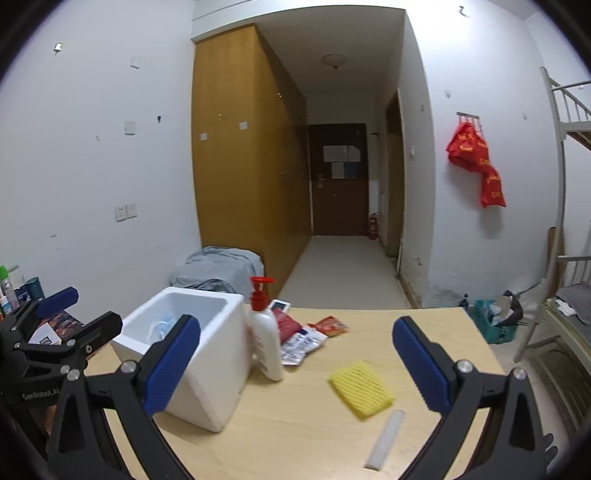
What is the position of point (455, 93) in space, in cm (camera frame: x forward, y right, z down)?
(109.6, 113.0, -105.6)

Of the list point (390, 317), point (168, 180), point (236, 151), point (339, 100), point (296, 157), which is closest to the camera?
point (390, 317)

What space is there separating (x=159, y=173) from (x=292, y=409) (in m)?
1.617

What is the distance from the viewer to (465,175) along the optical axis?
124.4 centimetres

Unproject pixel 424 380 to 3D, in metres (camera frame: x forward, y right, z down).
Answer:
(0.068, 0.051, 0.054)

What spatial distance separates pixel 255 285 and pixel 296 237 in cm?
264.8

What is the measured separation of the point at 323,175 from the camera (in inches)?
158.85

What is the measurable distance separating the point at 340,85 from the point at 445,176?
2.595 meters

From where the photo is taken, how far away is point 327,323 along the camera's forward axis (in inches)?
19.42

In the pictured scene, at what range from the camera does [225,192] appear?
1.759m

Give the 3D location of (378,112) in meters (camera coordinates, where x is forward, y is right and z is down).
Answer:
(3.097, 1.301, -2.030)

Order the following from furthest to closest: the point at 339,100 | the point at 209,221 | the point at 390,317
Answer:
the point at 339,100 > the point at 209,221 > the point at 390,317

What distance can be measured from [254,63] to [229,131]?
0.626m

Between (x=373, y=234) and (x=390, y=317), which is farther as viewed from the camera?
(x=373, y=234)

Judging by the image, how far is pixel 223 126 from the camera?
161.7cm

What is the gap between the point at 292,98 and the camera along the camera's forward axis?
274.1 centimetres

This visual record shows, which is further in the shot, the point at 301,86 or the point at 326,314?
the point at 301,86

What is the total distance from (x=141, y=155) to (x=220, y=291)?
1.046m

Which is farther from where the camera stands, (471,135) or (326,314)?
(471,135)

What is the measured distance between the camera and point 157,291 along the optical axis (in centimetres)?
136.4

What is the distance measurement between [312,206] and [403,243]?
7.399 ft

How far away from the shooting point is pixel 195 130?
1669 mm

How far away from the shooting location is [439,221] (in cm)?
137.6
